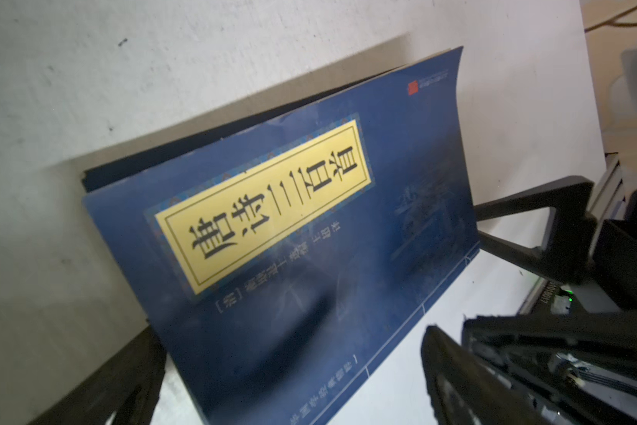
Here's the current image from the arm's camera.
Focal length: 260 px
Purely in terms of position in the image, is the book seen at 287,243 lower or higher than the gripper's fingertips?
In the image, the book seen at 287,243 appears higher than the gripper's fingertips.
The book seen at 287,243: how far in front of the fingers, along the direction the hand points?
Around 2.6 centimetres to go.
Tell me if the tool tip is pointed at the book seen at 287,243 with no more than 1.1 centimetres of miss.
No
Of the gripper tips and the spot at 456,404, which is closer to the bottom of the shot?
The spot at 456,404 is nearer the bottom of the shot than the gripper tips.
